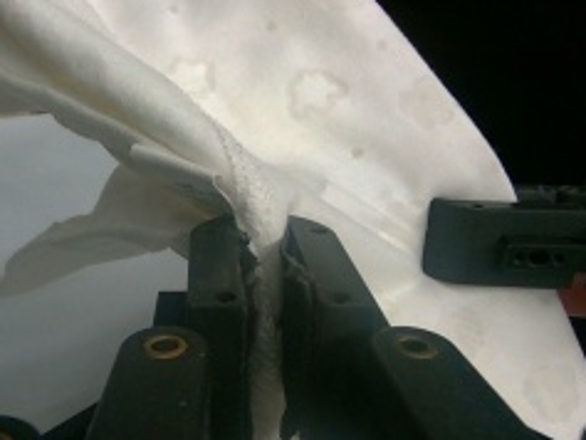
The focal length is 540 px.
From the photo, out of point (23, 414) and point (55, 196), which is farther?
point (55, 196)

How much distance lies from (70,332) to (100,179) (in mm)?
119

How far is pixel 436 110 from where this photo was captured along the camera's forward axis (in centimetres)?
15.2

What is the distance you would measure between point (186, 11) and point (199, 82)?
2.2 cm

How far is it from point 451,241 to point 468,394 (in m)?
0.09

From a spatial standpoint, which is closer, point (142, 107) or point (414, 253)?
point (142, 107)

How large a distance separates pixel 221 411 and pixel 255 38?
0.10 metres

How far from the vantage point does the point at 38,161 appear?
13.01 inches

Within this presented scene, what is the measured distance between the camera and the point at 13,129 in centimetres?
33.7

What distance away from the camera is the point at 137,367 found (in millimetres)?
65

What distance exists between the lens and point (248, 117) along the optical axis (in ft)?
0.43

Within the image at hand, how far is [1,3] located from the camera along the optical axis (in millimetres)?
90

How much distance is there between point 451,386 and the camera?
2.55 inches

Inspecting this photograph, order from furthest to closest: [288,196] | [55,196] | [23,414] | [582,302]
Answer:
1. [55,196]
2. [23,414]
3. [582,302]
4. [288,196]

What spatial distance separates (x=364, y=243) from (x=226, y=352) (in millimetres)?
65

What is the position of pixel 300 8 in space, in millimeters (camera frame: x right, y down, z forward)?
(1, -56, 148)

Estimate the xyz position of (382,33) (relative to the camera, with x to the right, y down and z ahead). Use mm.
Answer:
(23, -50, 152)

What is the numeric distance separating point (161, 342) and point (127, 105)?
45 millimetres

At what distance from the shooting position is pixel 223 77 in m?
0.13

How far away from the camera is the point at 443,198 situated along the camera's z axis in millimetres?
152

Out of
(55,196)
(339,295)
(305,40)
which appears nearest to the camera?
(339,295)

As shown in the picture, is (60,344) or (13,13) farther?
(60,344)

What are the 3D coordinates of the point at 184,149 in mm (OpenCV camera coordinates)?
(-20, -13, 97)
